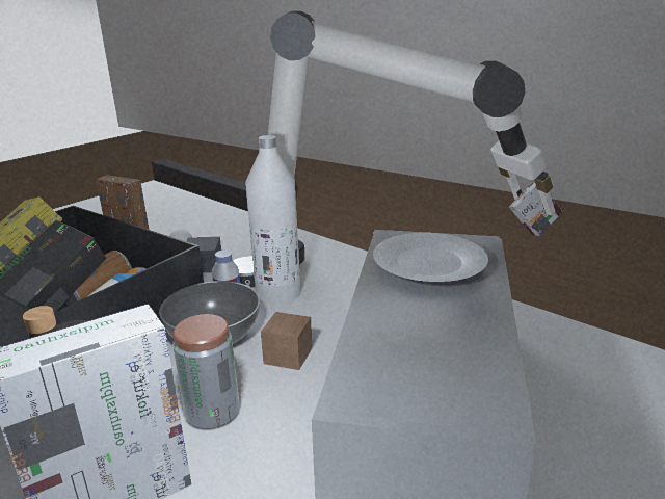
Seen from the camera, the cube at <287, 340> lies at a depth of 35 inches.
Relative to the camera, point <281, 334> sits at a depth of 35 inches.
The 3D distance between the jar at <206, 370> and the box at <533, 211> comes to 30 inches.
